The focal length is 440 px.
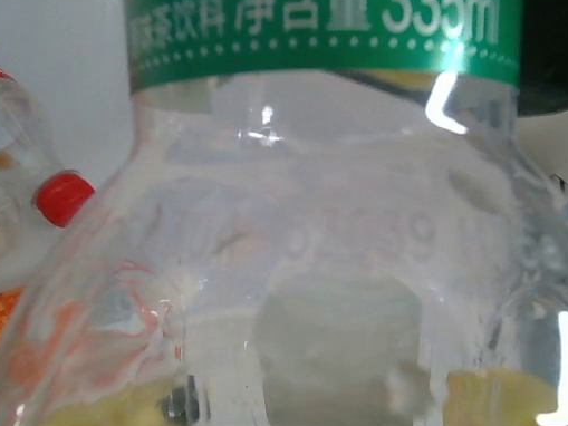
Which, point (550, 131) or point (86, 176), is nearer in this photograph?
point (86, 176)

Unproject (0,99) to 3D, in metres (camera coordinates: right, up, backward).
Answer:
(-0.160, 0.064, -0.257)

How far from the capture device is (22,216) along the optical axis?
253 mm

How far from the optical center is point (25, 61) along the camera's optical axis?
0.348 m

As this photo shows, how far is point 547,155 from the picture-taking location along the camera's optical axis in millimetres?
590

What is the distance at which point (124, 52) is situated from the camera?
0.398 m

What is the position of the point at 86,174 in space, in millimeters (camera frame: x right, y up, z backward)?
(-136, 26, -312)

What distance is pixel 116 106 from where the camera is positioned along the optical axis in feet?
1.173

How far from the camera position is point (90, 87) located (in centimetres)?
35.9

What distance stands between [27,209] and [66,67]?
0.161 m

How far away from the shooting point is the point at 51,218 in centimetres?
25.3

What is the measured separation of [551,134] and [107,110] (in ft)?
1.782

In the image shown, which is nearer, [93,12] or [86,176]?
[86,176]

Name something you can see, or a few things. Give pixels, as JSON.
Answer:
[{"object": "green label", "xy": [317, 34]}]

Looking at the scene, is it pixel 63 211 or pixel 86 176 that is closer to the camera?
pixel 63 211

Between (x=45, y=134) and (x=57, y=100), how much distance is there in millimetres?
83

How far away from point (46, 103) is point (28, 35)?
0.075m

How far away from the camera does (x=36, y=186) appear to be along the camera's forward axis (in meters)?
0.251
